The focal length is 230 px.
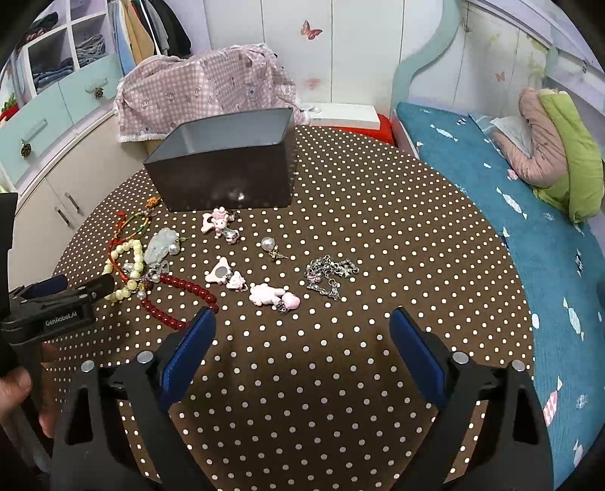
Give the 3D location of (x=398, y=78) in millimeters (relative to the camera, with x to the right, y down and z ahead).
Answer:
(559, -981, 1013)

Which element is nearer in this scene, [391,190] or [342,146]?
[391,190]

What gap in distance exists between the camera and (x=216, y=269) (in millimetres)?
174

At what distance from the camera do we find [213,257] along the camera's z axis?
7.46 inches

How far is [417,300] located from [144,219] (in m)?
0.29

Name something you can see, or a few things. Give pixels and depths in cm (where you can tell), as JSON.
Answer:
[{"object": "blue cover", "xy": [529, 212]}, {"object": "silver chain", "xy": [329, 274]}, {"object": "pearl earring", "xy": [269, 244], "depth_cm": 18.3}, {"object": "open dark grey box", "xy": [227, 166], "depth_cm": 18.3}]

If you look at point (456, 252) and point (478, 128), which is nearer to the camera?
point (456, 252)

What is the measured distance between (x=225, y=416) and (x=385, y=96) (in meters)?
1.56

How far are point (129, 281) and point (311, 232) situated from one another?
0.17m

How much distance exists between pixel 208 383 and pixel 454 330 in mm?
172

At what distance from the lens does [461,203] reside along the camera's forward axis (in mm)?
211

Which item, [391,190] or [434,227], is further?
[391,190]

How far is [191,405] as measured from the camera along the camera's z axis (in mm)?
114

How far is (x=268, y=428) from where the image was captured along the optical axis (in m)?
0.11

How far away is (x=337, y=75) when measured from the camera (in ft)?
3.61

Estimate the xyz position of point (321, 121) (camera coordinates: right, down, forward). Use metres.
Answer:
(0.100, -0.650, 1.091)

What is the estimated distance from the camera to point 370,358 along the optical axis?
5.15 inches

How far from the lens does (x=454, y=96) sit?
39.15 inches
